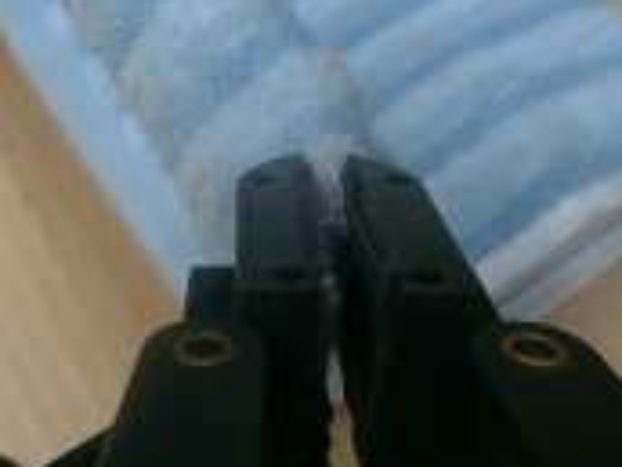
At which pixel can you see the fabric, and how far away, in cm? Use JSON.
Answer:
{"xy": [204, 45], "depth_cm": 13.8}

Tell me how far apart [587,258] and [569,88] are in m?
0.038

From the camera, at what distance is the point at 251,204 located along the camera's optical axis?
0.096 metres

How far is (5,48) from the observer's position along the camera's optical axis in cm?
18.8

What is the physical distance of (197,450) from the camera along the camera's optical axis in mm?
61

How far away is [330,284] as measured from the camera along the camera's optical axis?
3.51 inches

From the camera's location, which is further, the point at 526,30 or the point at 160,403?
the point at 526,30

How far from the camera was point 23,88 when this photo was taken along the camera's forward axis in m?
0.185

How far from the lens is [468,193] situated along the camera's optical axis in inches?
6.34

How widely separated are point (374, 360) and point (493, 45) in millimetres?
111

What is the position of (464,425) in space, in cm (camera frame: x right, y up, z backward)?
(1.5, -1.9, -7.9)

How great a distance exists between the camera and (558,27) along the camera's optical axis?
0.173 m

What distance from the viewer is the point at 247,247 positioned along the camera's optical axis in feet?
0.283

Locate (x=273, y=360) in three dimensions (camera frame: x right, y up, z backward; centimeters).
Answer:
(-0.4, -1.3, -8.0)

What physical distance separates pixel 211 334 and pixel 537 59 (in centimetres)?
12.1

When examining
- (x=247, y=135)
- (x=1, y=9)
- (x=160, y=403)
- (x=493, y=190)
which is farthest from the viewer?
(x=1, y=9)

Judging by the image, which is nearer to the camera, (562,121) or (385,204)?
(385,204)

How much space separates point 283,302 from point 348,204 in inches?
1.12
